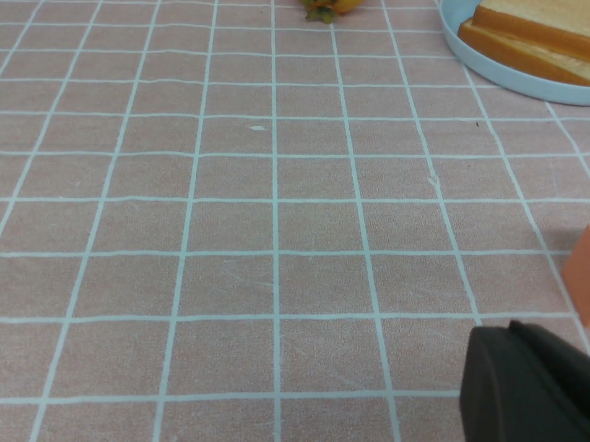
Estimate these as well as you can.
In camera coordinates, pixel 498,189 has a depth of 33.2 cm.
Out of pixel 142,276 and pixel 183,31, closest to the camera is pixel 142,276.
The distance separating pixel 240,60 and pixel 142,276 is roughly 20.7 cm.
From the viewpoint of this photo, pixel 407,96 is 39.5 cm away.
Relative to the camera, pixel 426,81 sits at a depth of 40.8 cm.
The scene depth at pixel 215,42 is 43.2 cm.
Pixel 240,60 lies at roughly 41.7 cm from the camera.
